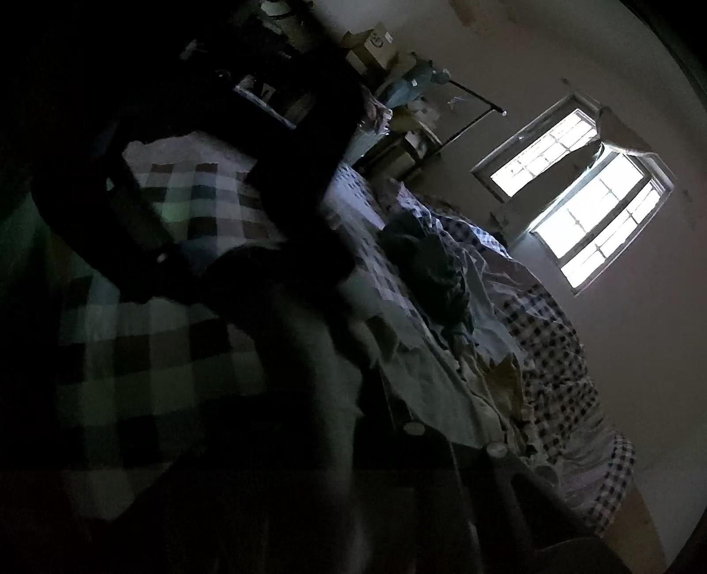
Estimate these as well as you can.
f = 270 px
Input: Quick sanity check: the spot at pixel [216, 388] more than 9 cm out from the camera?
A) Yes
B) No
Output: A
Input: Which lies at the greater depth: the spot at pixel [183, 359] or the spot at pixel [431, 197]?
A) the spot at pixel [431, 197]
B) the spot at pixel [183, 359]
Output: A
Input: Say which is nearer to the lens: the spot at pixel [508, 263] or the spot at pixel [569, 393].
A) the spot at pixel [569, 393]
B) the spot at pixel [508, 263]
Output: A
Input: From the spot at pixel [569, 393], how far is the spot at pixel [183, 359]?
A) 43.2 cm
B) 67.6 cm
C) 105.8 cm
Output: C
